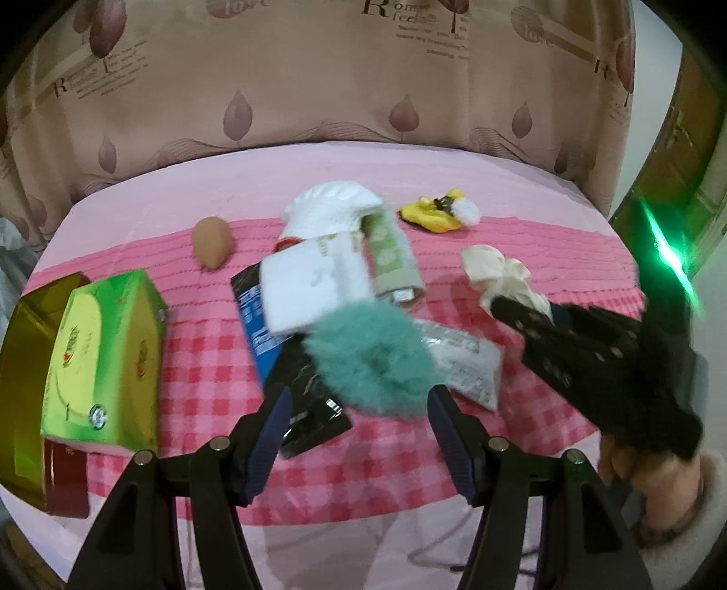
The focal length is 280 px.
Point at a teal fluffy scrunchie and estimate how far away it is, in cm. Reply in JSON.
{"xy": [369, 353], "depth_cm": 15.7}
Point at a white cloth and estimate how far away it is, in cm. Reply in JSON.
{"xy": [493, 275], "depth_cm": 19.4}
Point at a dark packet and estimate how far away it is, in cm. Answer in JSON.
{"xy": [284, 361], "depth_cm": 17.7}
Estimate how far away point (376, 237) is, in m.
0.22
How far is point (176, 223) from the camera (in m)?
0.28
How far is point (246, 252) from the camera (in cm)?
25.7
